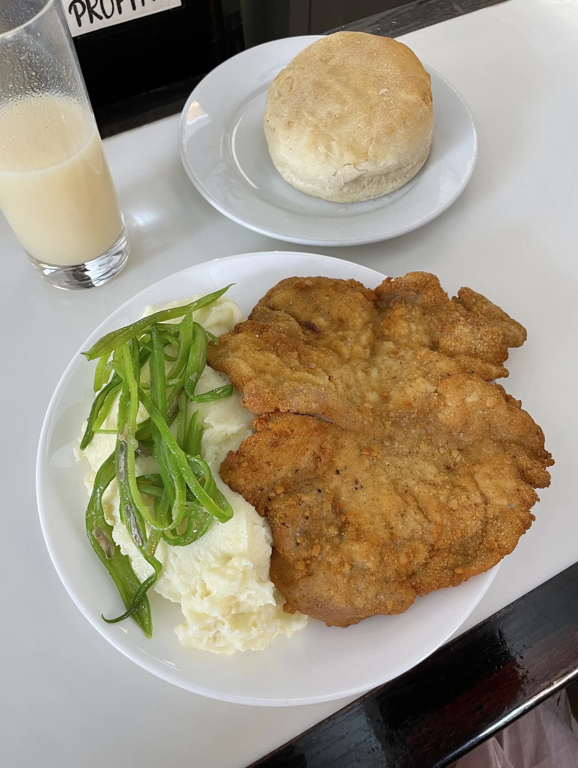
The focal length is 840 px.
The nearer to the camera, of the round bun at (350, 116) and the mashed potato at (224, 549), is the mashed potato.
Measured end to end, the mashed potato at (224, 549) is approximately 16cm.
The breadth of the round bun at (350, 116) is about 11cm.
